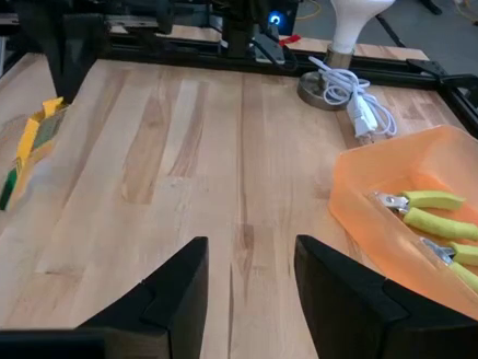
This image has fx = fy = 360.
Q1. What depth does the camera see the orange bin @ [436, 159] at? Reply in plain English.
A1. The estimated depth of the orange bin from the camera is 0.44 m.

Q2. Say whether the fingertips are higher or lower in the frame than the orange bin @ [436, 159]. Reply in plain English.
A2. The fingertips are lower in the frame.

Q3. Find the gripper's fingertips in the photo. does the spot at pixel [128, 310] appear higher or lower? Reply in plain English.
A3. The spot at pixel [128, 310] is lower in the photo.

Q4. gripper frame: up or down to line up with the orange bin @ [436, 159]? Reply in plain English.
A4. In the tool frame, the vertical direction toward the orange bin @ [436, 159] is down.

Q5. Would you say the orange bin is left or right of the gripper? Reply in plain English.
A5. Relative to the gripper, the orange bin is on the right.

